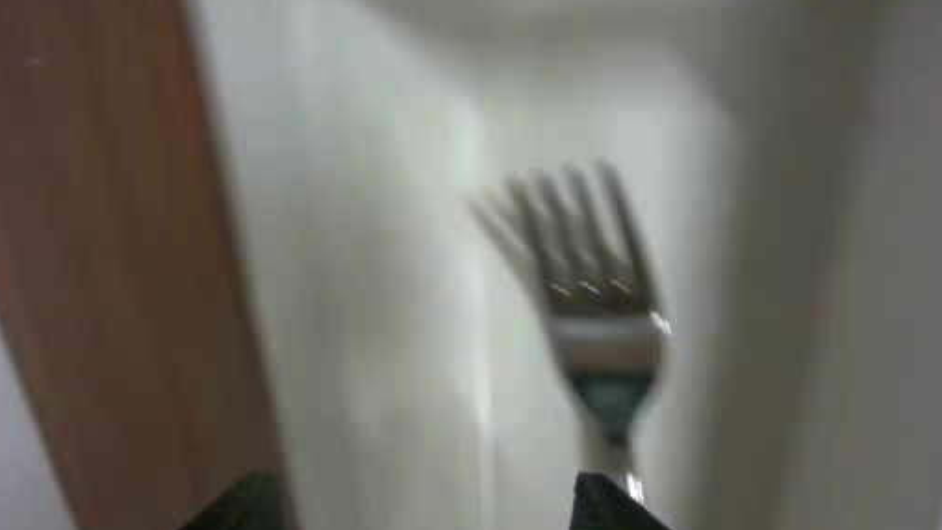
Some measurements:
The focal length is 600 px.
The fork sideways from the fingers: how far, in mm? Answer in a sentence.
The arm's lateral step to align the jaws with the fork is 44 millimetres to the right.

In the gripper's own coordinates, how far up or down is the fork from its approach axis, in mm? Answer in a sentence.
On the wrist cam picture, the fork is away from where the fingers aim, vertically, by 3 millimetres up.

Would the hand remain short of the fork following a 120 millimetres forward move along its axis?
No.

